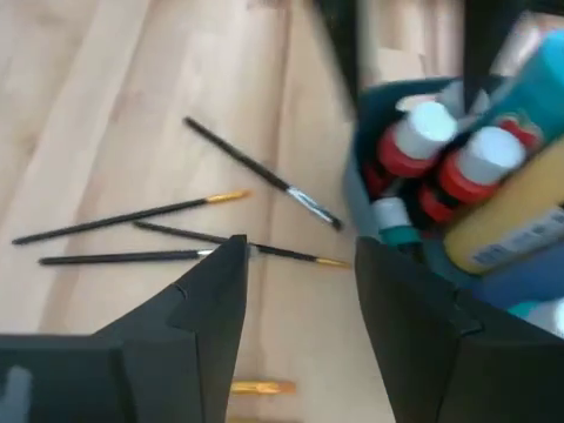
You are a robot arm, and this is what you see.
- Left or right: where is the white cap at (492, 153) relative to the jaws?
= right
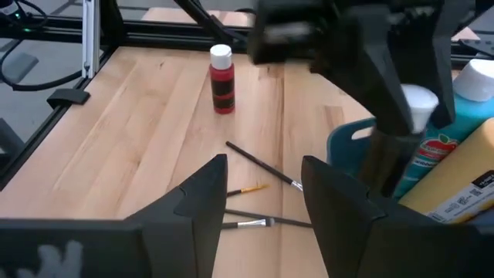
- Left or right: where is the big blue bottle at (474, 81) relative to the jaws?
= right
